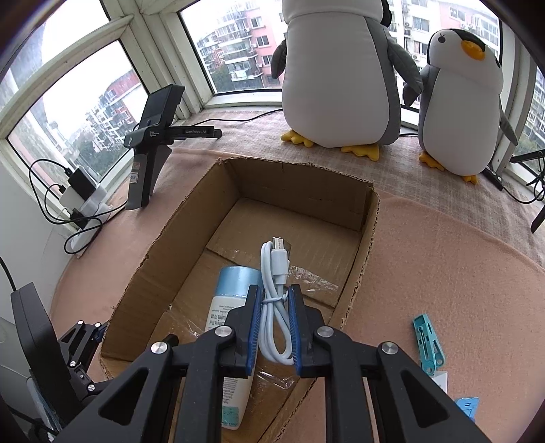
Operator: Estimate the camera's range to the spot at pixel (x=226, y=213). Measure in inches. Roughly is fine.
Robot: 9 in
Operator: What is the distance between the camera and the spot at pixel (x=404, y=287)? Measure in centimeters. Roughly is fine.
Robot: 15 cm
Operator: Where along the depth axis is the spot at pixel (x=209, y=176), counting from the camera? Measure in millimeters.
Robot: 203 mm
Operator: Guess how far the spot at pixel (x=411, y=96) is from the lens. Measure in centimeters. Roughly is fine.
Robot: 17 cm
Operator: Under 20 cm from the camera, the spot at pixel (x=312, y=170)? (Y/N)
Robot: Y
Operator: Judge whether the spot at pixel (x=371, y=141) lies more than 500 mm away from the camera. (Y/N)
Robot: N
